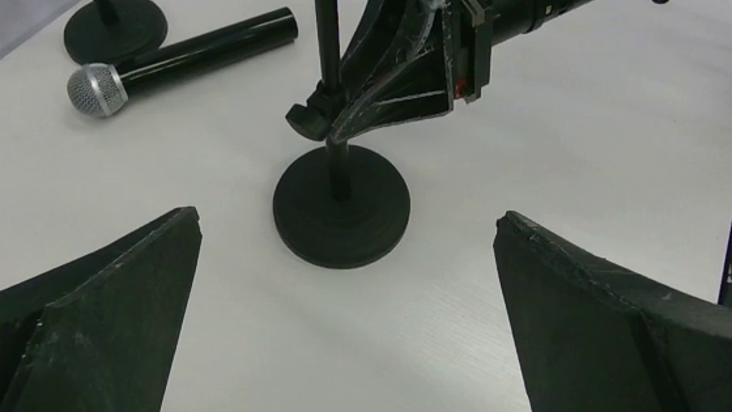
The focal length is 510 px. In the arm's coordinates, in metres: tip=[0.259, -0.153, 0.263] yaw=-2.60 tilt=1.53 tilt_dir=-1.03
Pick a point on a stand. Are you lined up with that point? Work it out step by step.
Stand: pixel (340, 203)
Going straight down, the gripper lands at: (362, 410)
Error right in the image: about -0.014 m
Error up in the image: about 0.153 m
Image right, in the arm's axes = (cos(yaw), sin(yaw)) = (cos(-2.60), sin(-2.60)) = (-0.857, -0.516)
Image up, in the arm's axes = (-sin(yaw), cos(yaw)) = (0.516, -0.857)
Move = error right * image right + error up * image up = -0.014 * (-0.857, -0.516) + 0.153 * (0.516, -0.857) = (0.091, -0.124) m
Goal = tip + move = (0.259, -0.153) + (0.091, -0.124) = (0.350, -0.277) m
Distance to move = sqrt(0.091^2 + (-0.124)^2) = 0.154 m
Lined up (within 0.02 m)? 0.154 >= 0.02, so no
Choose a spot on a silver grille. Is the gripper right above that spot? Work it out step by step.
Silver grille: pixel (96, 92)
Going straight down, the gripper lands at: (362, 410)
Error right in the image: about -0.235 m
Error up in the image: about 0.252 m
Image right, in the arm's axes = (cos(yaw), sin(yaw)) = (cos(-2.60), sin(-2.60)) = (-0.857, -0.516)
Image up, in the arm's axes = (-sin(yaw), cos(yaw)) = (0.516, -0.857)
Move = error right * image right + error up * image up = -0.235 * (-0.857, -0.516) + 0.252 * (0.516, -0.857) = (0.331, -0.095) m
Goal = tip + move = (0.259, -0.153) + (0.331, -0.095) = (0.590, -0.248) m
Distance to move = sqrt(0.331^2 + (-0.095)^2) = 0.344 m
Lined up (within 0.02 m)? 0.344 >= 0.02, so no
